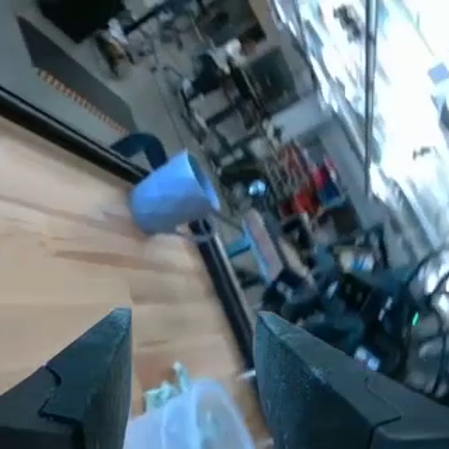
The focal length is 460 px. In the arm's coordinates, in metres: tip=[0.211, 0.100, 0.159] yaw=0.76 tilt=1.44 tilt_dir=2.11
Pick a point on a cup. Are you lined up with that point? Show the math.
Cup: at (188, 442)
Going straight down, the gripper lands: left of the image
Offset right in the image ≈ 0.173 m
Offset up in the image ≈ 0.099 m
Image right, in the arm's axes = (cos(yaw), sin(yaw)) = (cos(0.76), sin(0.76)) = (0.725, 0.689)
Image up, in the arm's axes = (-sin(yaw), cos(yaw)) = (-0.689, 0.725)
Move = offset right * image right + offset up * image up = 0.173 * (0.725, 0.689) + 0.099 * (-0.689, 0.725) = (0.057, 0.191) m
Goal = tip + move = (0.211, 0.100) + (0.057, 0.191) = (0.268, 0.291) m
Distance to move = sqrt(0.057^2 + 0.191^2) = 0.199 m
Lined up (within 0.02 m)? 0.199 >= 0.02, so no
